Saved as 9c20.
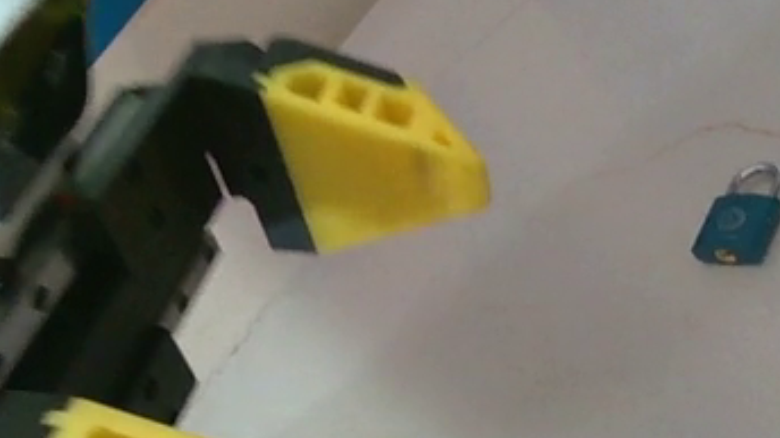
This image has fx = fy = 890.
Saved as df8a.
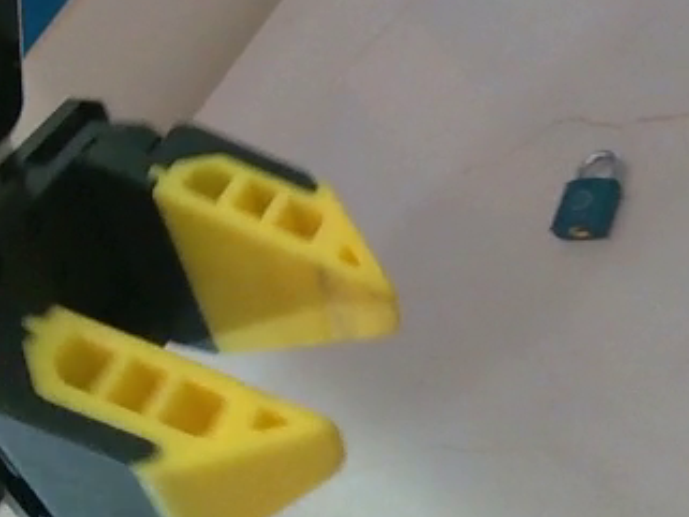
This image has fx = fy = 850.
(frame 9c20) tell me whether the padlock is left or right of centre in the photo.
right
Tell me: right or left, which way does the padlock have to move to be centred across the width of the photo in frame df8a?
left
